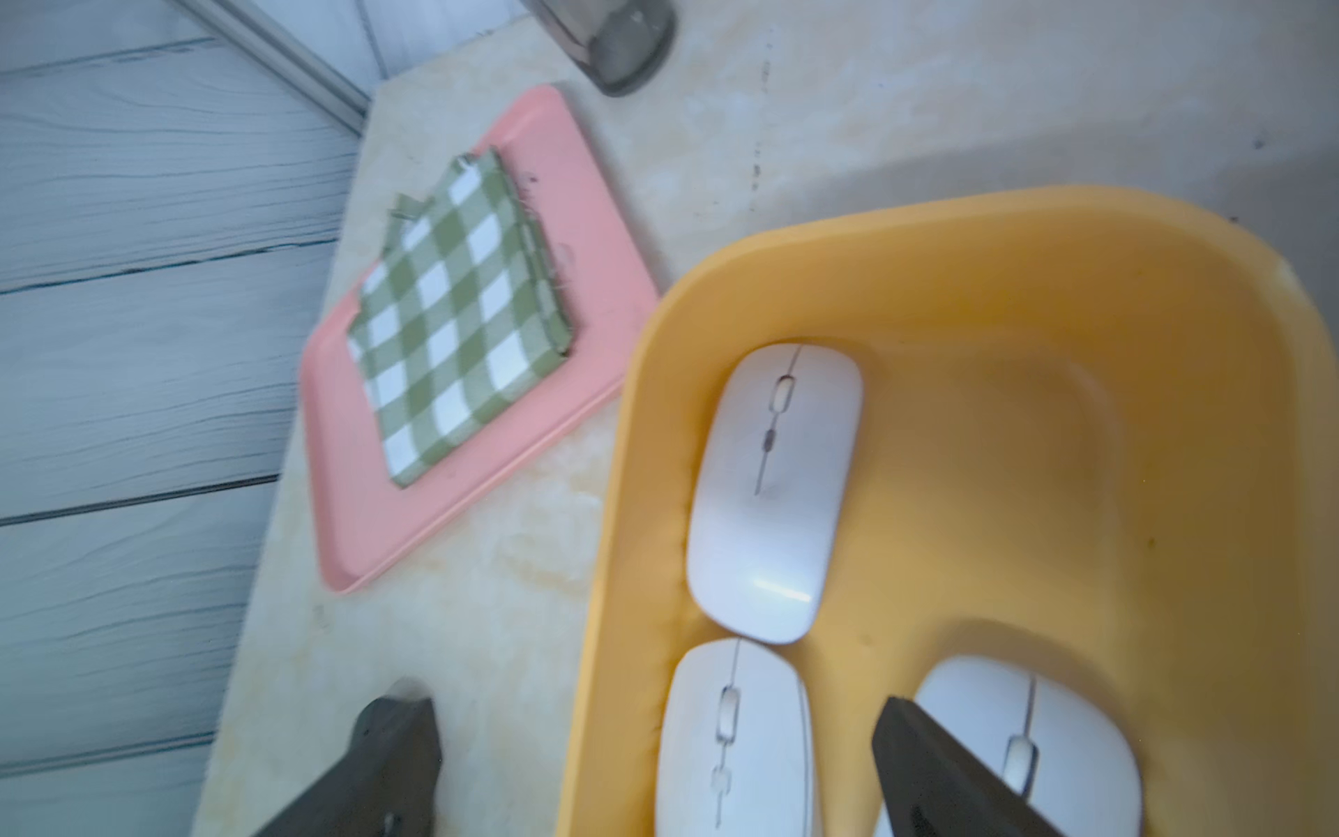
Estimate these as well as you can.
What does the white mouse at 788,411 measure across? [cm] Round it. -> 5
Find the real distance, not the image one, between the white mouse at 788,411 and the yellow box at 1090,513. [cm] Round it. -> 10
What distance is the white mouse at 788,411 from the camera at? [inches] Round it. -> 7
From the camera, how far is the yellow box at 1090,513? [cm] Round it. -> 15
